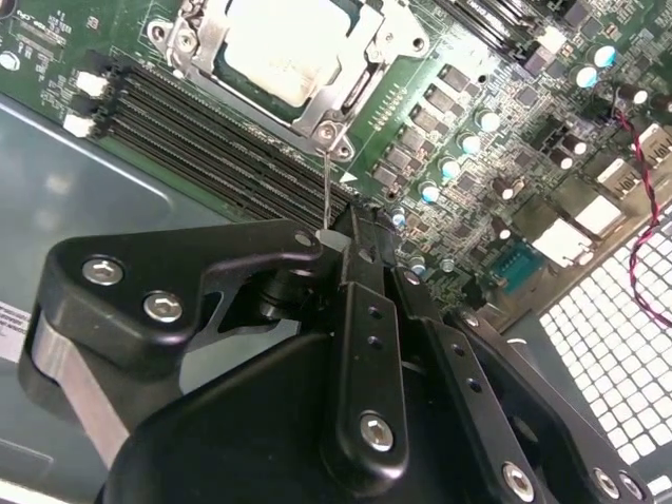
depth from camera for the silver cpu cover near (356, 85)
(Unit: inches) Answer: It's roughly 7.0 inches from the lens.
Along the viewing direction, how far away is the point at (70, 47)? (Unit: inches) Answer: Approximately 7.0 inches.
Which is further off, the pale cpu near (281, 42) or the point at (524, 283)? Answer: The point at (524, 283) is the more distant one.
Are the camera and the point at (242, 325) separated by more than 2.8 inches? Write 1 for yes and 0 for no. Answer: 1
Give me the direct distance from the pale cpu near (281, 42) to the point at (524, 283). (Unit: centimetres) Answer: Close to 16.5 centimetres.
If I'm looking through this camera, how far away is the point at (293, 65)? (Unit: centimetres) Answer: 17.2 centimetres.
